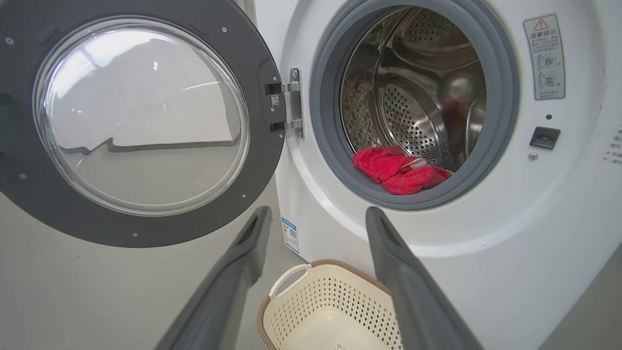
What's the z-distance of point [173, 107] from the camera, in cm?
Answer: About 37.8 cm from the camera.
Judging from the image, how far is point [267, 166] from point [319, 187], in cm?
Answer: Just about 12.8 cm.
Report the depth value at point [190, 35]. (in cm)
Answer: I'd estimate 35.5 cm.
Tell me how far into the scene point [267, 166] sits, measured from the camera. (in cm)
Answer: It's 51.6 cm away.
